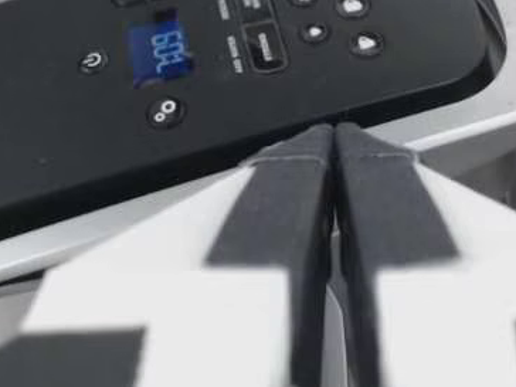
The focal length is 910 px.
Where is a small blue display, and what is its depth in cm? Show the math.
Position in the image: (159, 44)
Edges: (131, 55), (186, 42)
Apparent size = √((186 - 131)² + (55 - 42)²) = 57 px
True size ≈ 1.6 cm
Distance from the camera = focal length × true size / apparent size = 910 × 1.6 / 57 = 25.5 cm
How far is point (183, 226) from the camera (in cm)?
8.1
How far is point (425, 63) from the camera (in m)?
0.254
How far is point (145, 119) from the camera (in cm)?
24.6
